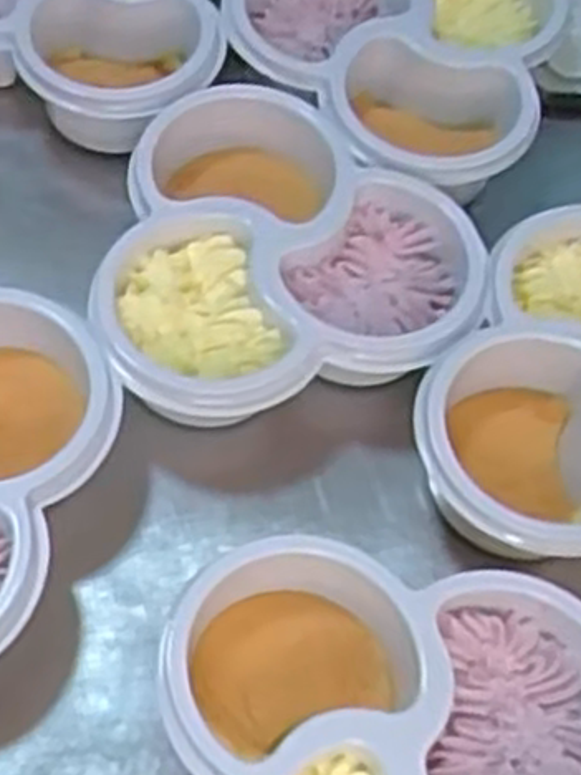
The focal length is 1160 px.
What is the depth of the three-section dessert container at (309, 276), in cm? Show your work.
Edges: (97, 268), (488, 266)
Physical size ≈ 14.9 cm
Size in pixels = √((488 - 97)² + (268 - 266)²) = 391 px
Distance from the camera = focal length × physical size / size in pixels = 1160 × 14.9 / 391 = 44.2 cm
